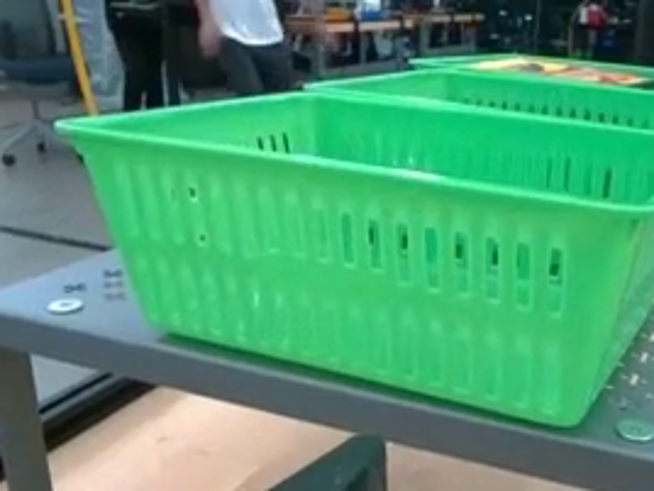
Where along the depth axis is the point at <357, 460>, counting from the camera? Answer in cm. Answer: around 9.5 centimetres
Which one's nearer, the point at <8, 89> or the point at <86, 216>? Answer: the point at <86, 216>
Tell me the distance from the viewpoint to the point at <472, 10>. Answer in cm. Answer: around 493.4 centimetres
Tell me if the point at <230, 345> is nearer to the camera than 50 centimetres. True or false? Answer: true
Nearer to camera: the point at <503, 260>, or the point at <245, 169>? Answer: the point at <503, 260>
